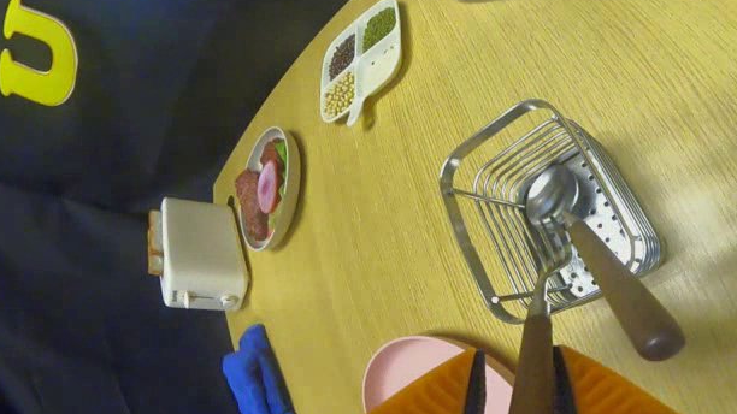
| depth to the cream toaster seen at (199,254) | 25.8 inches |
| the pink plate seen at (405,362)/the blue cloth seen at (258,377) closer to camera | the pink plate |
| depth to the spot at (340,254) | 17.5 inches |
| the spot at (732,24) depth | 5.5 inches |
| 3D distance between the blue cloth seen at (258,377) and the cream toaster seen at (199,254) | 9.9 inches |
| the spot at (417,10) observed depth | 16.7 inches |
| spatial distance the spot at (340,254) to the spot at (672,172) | 13.7 inches |
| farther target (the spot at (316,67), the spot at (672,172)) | the spot at (316,67) |
